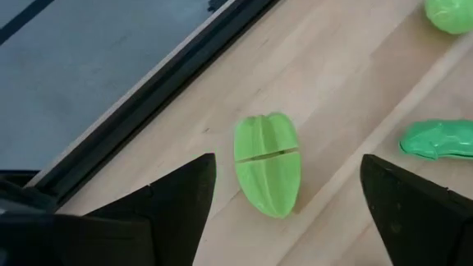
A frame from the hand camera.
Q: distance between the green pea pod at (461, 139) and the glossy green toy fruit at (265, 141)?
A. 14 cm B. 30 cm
A.
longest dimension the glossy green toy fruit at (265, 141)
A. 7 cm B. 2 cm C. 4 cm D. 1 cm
A.
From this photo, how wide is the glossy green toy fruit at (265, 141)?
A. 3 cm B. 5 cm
B.
